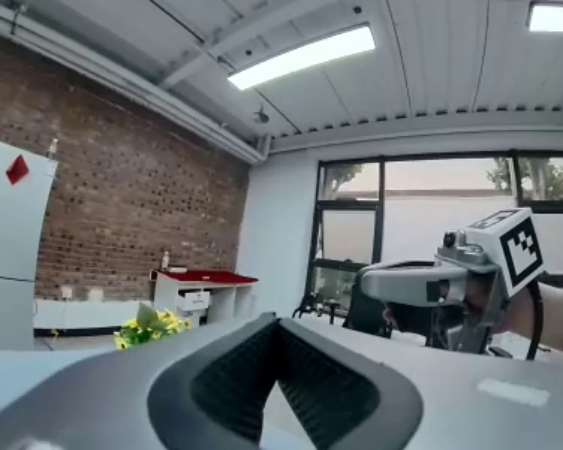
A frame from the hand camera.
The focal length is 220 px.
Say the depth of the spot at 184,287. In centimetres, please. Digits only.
215.3
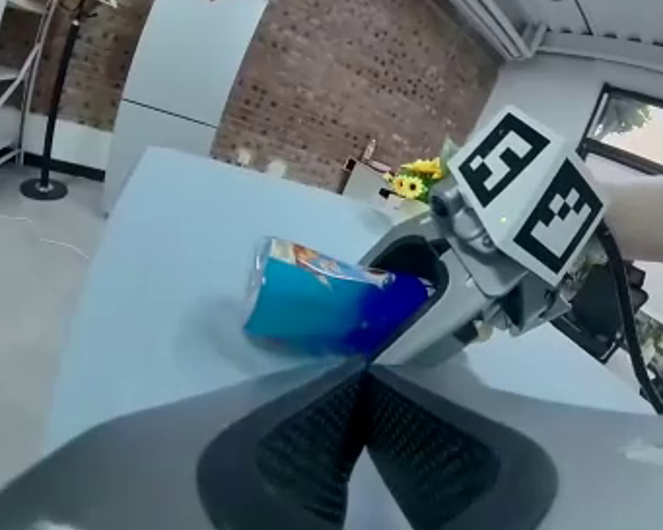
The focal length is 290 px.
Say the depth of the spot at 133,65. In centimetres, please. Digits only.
110.2
